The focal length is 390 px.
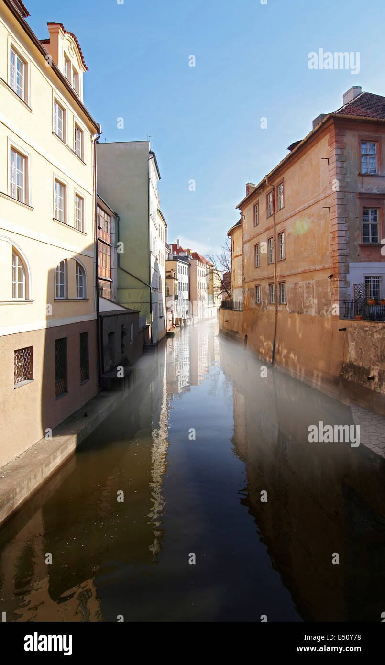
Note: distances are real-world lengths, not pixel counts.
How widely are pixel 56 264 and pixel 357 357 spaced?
9.83 meters

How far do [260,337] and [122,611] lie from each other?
70.3ft

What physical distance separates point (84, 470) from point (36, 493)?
150cm

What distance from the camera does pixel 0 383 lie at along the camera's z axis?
23.5ft

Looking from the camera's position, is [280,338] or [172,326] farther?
[172,326]

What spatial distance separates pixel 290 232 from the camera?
2008 cm

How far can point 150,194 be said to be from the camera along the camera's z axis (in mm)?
28266

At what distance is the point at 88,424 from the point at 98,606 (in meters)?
6.03

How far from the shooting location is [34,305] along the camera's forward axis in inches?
350

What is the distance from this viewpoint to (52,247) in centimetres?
1015

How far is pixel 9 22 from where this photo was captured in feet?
25.6

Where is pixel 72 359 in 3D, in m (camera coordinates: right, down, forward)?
(-3.53, 0.78, 11.52)

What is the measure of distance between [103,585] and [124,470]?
375cm

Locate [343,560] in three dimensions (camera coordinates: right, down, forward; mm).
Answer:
(2192, 3322, 5691)

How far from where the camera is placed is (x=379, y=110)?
643 inches

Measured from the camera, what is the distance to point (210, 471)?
29.1 feet

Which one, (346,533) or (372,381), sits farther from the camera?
(372,381)

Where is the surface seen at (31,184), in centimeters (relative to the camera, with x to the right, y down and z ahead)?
(-366, -336, 888)

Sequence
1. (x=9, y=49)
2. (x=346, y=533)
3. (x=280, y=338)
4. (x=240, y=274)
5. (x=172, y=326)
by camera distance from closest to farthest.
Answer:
1. (x=346, y=533)
2. (x=9, y=49)
3. (x=280, y=338)
4. (x=240, y=274)
5. (x=172, y=326)

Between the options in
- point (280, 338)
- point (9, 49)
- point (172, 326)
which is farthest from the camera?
point (172, 326)

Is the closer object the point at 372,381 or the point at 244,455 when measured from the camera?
the point at 244,455

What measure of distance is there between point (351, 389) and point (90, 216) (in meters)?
10.8

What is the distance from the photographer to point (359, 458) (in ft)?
31.1
